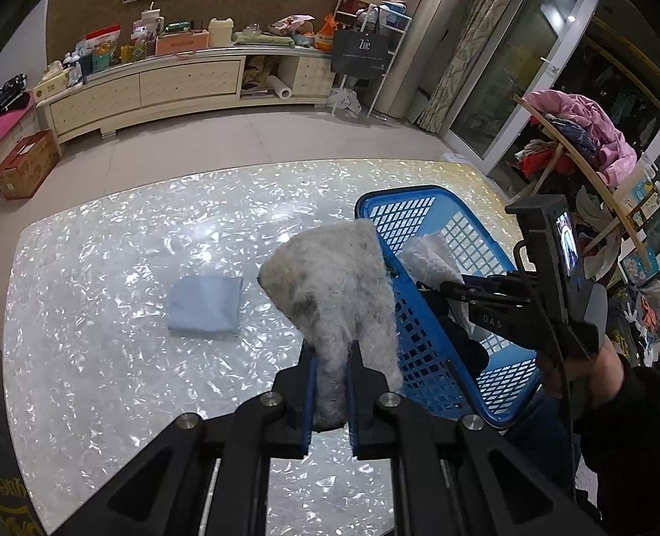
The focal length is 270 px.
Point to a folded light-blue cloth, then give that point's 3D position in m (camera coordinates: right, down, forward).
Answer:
[204, 304], at (-0.144, 0.041, 0.287)

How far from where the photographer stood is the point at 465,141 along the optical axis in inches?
73.66

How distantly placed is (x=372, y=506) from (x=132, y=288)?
1.265 ft

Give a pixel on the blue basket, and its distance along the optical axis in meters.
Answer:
(430, 359), 0.212 meters

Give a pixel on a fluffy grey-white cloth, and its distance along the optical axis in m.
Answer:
[333, 285], 0.116 m

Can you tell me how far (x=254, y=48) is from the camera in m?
1.032

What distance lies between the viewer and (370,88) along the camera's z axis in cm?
165.8

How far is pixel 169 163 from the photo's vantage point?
990mm

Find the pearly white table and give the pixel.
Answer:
(103, 377)

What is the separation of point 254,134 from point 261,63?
1.933 feet

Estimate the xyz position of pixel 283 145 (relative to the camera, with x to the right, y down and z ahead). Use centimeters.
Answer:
(-23.3, -61.7, 125.5)

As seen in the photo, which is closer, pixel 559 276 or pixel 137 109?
pixel 559 276

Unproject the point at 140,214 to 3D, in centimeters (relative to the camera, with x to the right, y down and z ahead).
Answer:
(-28.7, -8.3, 33.3)

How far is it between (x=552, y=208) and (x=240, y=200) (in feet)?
1.303

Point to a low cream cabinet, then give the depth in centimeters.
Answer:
(147, 89), 90.7 centimeters

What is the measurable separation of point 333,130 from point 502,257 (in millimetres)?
1443

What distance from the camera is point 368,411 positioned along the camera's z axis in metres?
0.073

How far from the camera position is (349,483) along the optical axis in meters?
0.225

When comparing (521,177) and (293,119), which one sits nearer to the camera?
(293,119)

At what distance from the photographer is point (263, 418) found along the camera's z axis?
6.6cm

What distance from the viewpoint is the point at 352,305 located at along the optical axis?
0.117 m

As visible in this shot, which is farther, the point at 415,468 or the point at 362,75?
the point at 362,75
